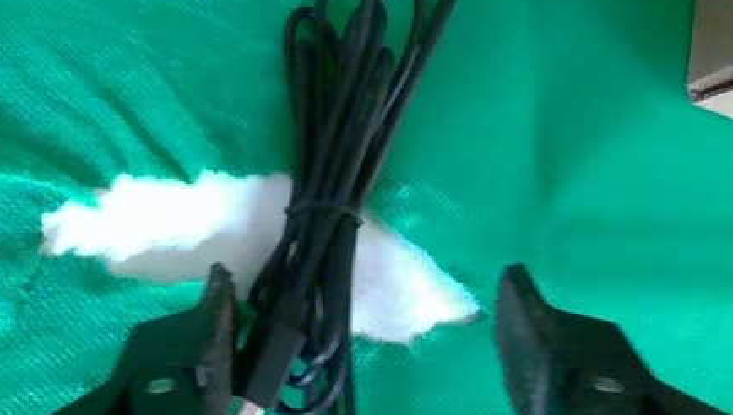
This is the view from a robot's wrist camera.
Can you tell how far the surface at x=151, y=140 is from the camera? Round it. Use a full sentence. The distance from the camera to the surface at x=151, y=140 is 7 in.
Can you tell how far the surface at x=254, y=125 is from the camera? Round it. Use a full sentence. The distance from the camera to the surface at x=254, y=125 is 7 in.
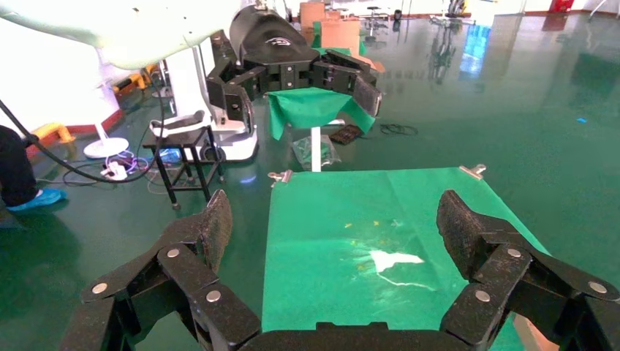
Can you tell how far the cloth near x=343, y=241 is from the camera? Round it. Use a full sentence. The distance from the camera to the cloth near x=343, y=241 is 27 in.
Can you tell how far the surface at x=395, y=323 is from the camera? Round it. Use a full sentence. The distance from the camera to the surface at x=395, y=323 is 21 in.
